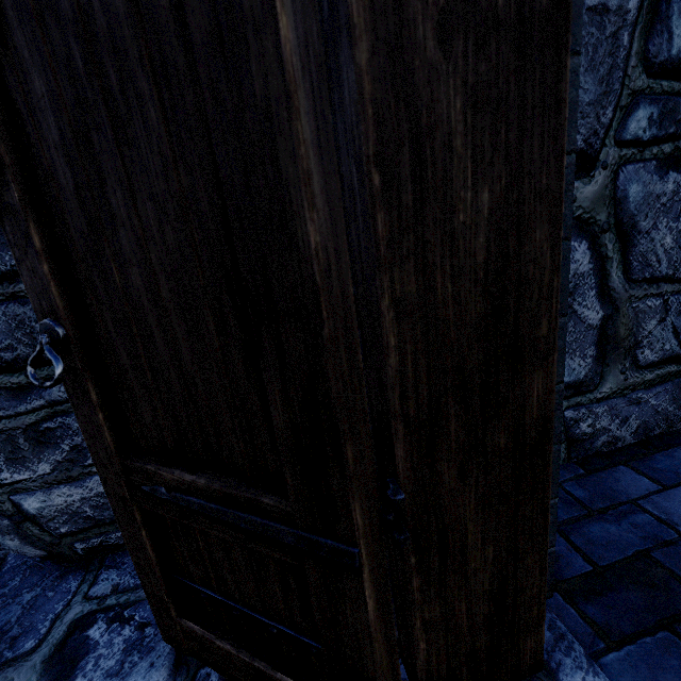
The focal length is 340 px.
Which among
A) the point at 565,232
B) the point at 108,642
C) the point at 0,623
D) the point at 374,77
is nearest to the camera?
the point at 374,77

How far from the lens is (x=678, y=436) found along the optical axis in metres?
1.76

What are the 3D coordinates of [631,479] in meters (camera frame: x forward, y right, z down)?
(1.53, 1.31, 0.62)

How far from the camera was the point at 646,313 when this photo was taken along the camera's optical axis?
157 cm

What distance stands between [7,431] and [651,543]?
242 centimetres

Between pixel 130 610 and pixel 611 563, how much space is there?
173 centimetres

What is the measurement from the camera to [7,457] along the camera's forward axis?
1.31 m

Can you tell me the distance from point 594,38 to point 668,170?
2.04ft

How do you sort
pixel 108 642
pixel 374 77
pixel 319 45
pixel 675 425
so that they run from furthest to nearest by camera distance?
pixel 675 425 > pixel 108 642 > pixel 374 77 > pixel 319 45

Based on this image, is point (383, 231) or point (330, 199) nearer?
point (330, 199)

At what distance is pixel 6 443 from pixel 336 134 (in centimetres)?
162

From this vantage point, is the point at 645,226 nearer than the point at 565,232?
No

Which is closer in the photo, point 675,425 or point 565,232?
point 565,232

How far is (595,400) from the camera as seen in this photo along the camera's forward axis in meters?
1.63

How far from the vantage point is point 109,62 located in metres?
0.53

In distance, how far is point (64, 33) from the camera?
55 cm

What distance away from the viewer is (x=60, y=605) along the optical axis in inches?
51.6

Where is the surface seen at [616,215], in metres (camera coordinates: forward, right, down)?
(1.40, 1.14, -0.51)

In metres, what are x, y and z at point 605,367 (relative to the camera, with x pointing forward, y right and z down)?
(1.59, 1.24, 0.13)

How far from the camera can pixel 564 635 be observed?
39.4 inches

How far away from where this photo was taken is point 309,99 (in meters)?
0.41

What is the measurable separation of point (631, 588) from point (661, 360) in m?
1.10

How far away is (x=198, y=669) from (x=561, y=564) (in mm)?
1246
